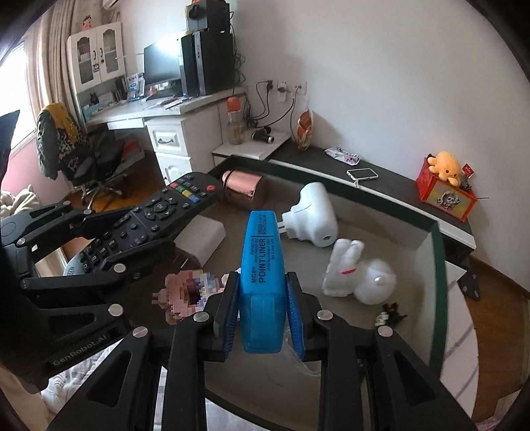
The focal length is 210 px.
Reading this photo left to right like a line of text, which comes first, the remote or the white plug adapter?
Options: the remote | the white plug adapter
the remote
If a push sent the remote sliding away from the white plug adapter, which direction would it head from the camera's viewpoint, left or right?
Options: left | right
left
